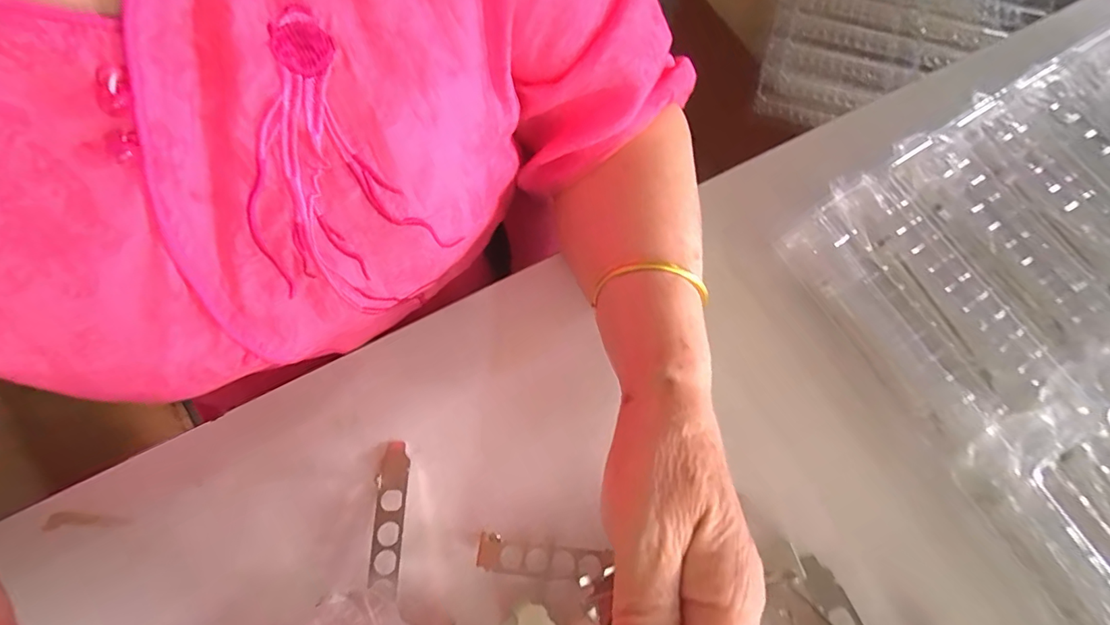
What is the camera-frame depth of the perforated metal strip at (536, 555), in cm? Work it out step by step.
Edges: (478, 544), (613, 565)
Physical span across the line of sight ≈ 8.1 cm
Span in pixels = sqrt((613 - 478)^2 + (565 - 544)^2) = 137 px
Focal length ≈ 490 px
Depth = focal length * physical span / span in pixels = 490 * 8.1 / 137 = 29.0 cm
